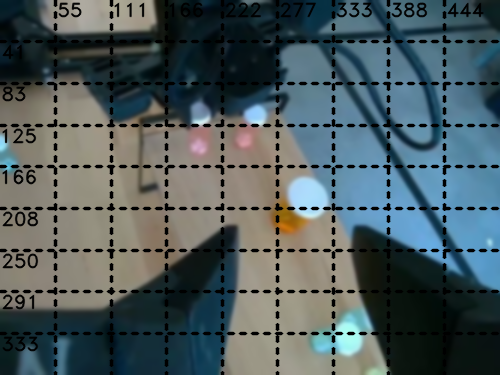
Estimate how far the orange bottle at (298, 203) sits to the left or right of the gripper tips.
It's 3.1 centimeters right.
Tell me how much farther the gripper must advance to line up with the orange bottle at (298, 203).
It's 22.0 centimeters.
